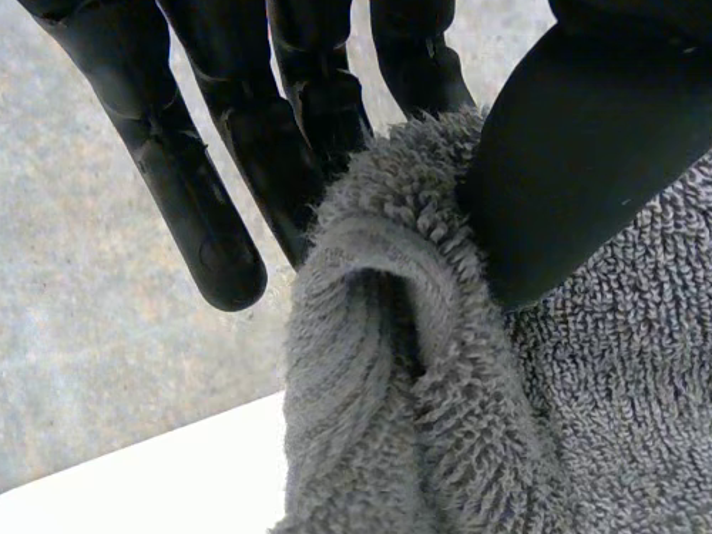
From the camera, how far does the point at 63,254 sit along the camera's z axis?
608 mm

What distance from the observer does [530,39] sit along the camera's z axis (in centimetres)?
70.9

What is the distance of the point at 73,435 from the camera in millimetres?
633

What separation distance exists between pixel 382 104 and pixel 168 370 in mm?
400

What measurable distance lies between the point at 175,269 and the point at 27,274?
146 mm

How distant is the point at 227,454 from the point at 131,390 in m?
0.157

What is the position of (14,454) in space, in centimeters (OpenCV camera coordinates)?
(-37.1, 20.5, 62.0)

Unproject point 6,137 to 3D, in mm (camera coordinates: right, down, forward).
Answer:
(-348, -129, 582)

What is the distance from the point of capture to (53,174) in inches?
23.48

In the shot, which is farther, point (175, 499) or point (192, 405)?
point (192, 405)

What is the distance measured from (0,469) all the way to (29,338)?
0.491ft

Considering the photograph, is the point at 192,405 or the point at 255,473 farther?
the point at 192,405

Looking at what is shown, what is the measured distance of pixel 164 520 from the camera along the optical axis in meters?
0.468

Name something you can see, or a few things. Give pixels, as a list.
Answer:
- bunched towel [576, 429]

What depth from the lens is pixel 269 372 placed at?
2.228 ft

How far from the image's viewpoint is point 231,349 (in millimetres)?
665

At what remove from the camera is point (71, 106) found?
0.592 meters

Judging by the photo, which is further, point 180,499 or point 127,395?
point 127,395
